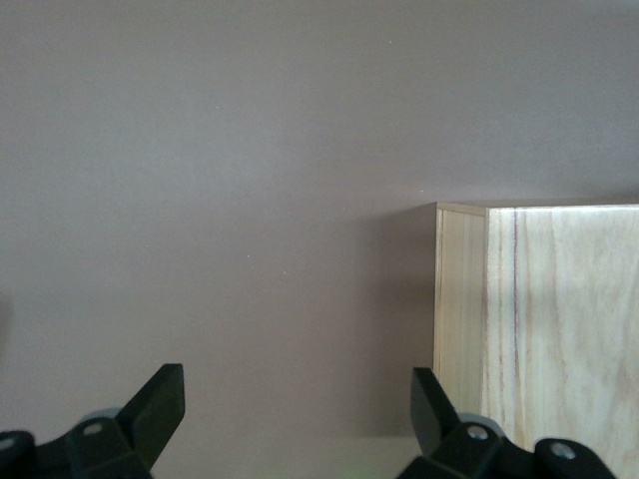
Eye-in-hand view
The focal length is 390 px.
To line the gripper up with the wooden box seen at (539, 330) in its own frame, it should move 0.253 m to the right and 0.058 m down.
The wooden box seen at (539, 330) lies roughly 0.369 m from the fingertips.
